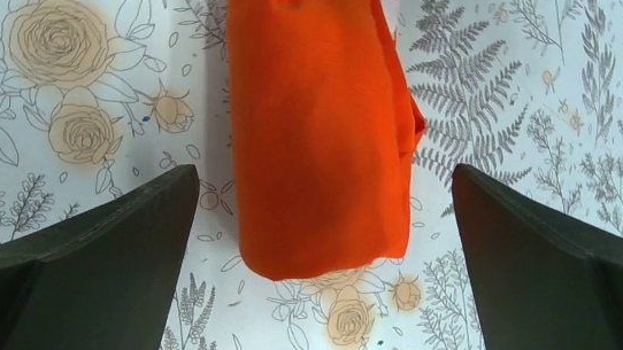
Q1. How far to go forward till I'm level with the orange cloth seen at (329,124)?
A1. 0.032 m in the pointing direction.

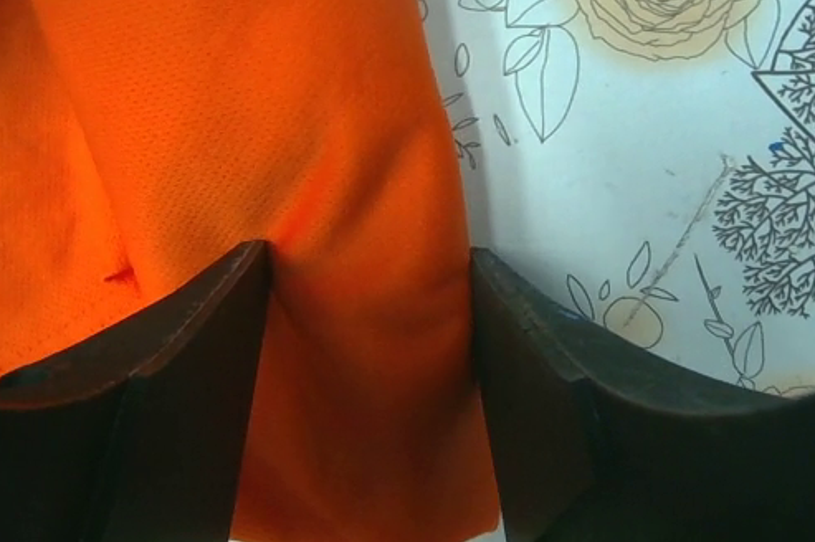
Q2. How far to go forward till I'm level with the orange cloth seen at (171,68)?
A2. 0.024 m in the pointing direction.

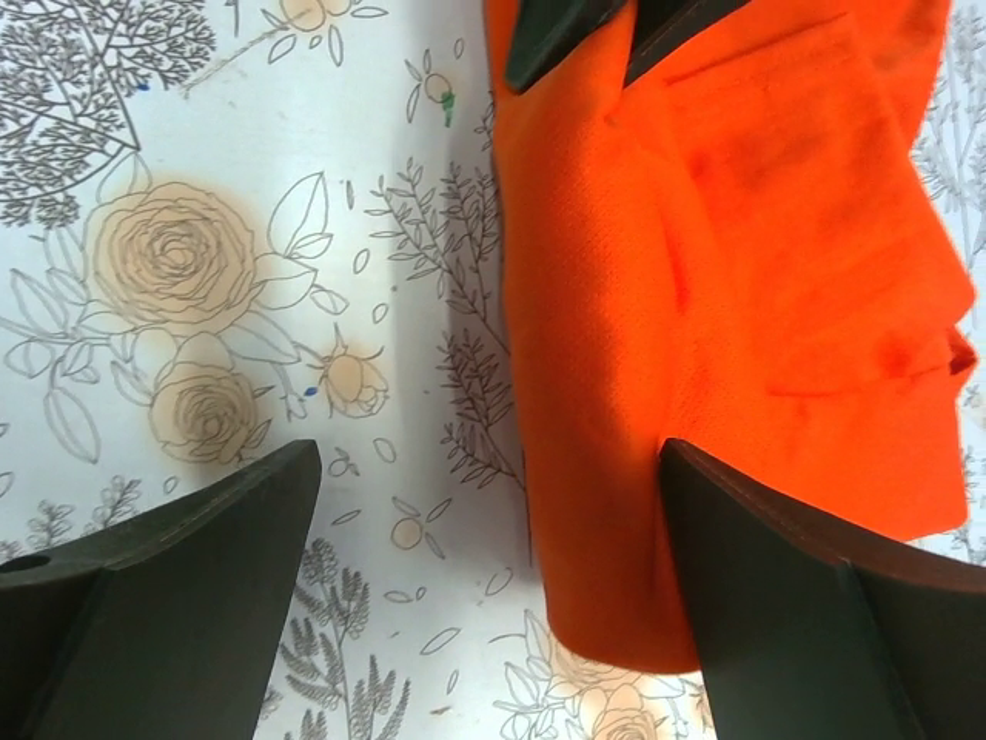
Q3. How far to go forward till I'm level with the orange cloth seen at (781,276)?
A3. 0.077 m in the pointing direction.

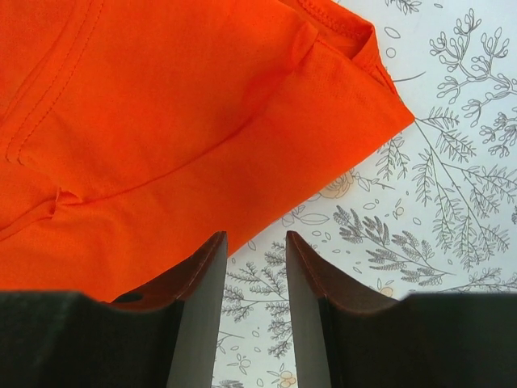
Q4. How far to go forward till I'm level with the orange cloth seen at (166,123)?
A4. 0.070 m in the pointing direction.

